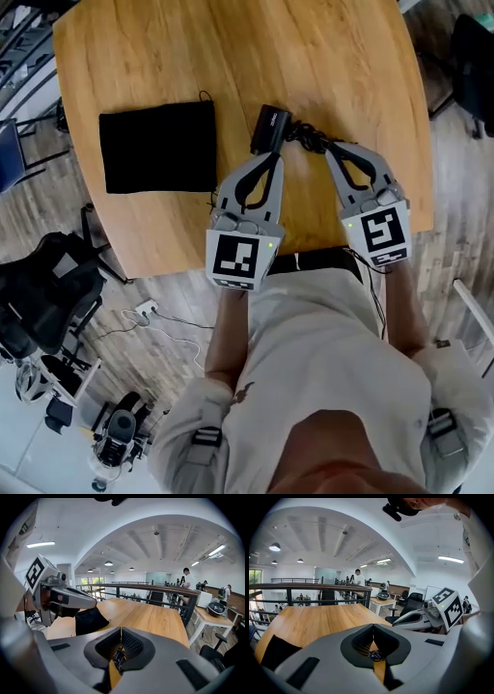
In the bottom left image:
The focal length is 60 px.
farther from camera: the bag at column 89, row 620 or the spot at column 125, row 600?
The spot at column 125, row 600.
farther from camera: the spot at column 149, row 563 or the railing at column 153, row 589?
The spot at column 149, row 563.
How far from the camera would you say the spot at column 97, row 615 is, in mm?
452 mm.
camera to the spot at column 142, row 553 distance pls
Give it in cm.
391.8 cm.
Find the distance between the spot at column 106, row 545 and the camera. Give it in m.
2.837 m.
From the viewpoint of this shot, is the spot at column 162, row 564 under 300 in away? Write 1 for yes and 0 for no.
1
